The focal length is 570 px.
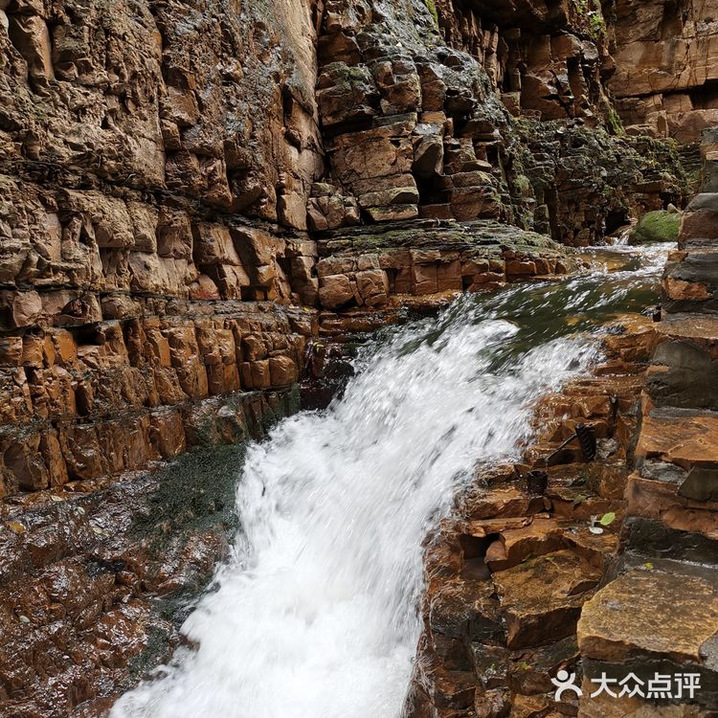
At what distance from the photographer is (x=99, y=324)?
6898mm

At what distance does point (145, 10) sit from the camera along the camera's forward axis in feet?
25.3

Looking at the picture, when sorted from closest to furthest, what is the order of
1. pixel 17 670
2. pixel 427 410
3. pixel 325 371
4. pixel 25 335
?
pixel 17 670 → pixel 25 335 → pixel 427 410 → pixel 325 371

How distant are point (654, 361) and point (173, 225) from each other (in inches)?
254

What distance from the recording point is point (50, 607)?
5520 millimetres

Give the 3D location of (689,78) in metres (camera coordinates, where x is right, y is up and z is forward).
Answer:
(13.70, 11.64, 23.69)

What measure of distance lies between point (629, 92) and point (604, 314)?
21278 millimetres

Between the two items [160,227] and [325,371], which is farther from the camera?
[325,371]

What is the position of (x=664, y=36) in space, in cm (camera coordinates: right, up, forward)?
(1292, 1361, 2416)

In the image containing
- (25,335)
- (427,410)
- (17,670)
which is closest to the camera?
(17,670)

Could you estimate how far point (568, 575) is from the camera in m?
4.25

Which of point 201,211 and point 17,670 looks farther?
point 201,211

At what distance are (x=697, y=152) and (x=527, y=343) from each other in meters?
19.7

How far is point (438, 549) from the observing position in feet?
16.9

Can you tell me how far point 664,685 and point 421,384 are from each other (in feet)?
19.4

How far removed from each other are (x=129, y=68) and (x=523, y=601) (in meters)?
7.61

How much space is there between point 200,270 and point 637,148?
61.2ft

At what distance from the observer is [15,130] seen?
6016 mm

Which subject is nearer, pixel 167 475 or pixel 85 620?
pixel 85 620

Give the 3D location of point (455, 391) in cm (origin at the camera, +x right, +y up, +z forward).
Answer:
(127, -42, 756)

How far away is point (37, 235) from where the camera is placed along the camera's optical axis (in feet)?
20.2

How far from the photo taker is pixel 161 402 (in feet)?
24.7

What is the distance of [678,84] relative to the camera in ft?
78.3
